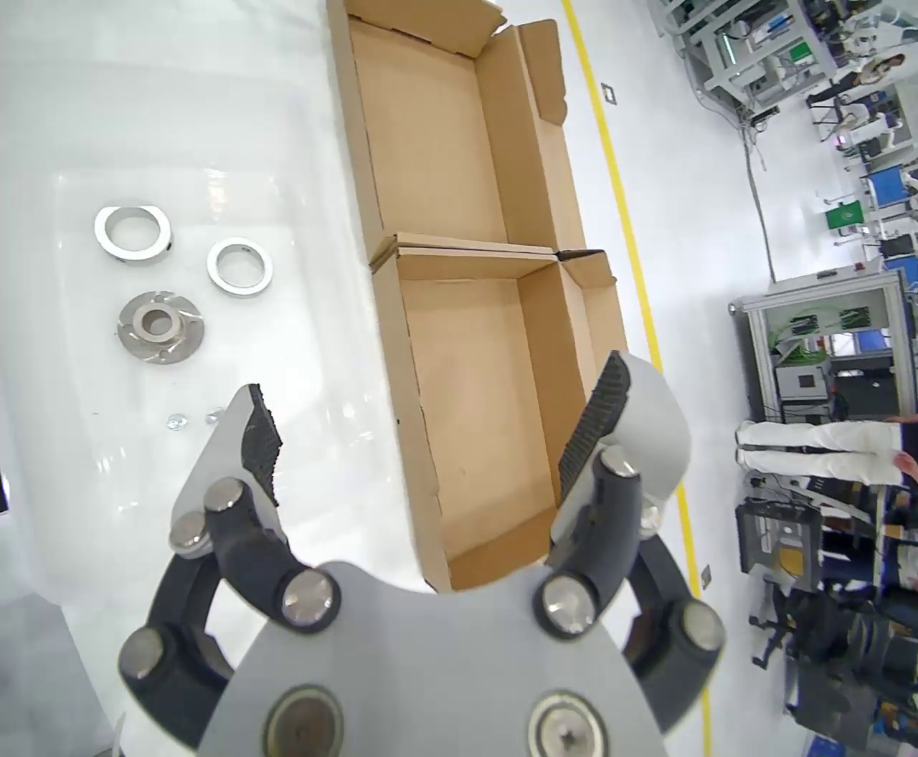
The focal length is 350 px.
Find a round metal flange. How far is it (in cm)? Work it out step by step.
Position in the image: (161, 327)
Endpoints: (161, 291), (161, 363)
Apparent size = 363 - 291 = 72 px
True size ~ 5.6 cm
Depth = focal length * true size / apparent size = 350 * 5.6 / 72 = 27.2 cm
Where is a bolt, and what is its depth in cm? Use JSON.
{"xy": [141, 653], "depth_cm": 5.7}
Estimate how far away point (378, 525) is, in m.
0.339
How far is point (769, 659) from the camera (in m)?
2.331
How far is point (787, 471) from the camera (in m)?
2.028
